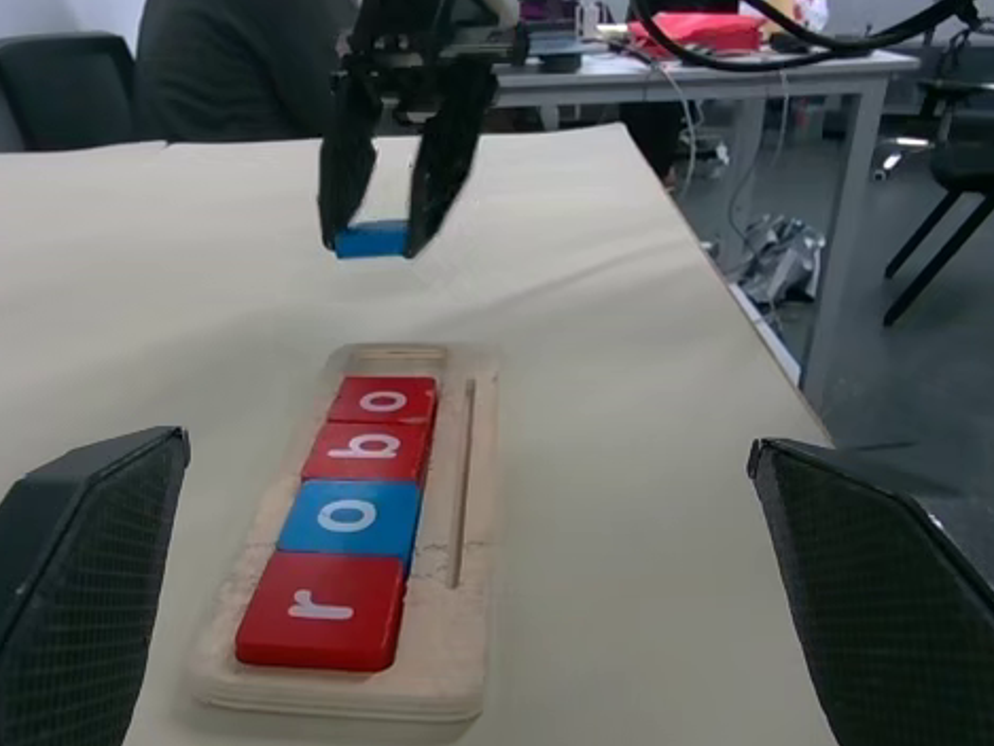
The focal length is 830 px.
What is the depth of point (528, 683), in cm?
17.2
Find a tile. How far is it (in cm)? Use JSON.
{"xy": [323, 611], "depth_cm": 17.0}
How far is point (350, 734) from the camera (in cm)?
16.0
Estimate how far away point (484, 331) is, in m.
0.324
